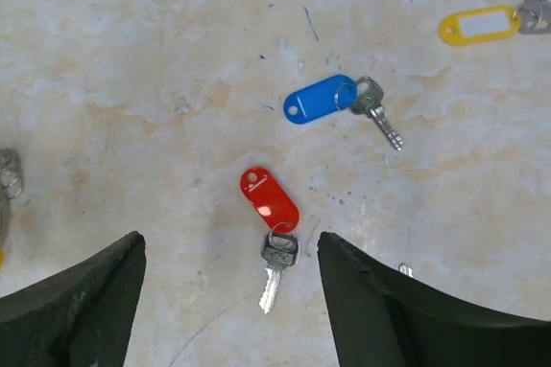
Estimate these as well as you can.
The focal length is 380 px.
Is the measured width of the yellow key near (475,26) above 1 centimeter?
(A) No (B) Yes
(B)
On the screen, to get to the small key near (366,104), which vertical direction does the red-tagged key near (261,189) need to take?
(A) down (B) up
(B)
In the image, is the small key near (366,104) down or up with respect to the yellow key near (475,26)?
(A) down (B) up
(A)
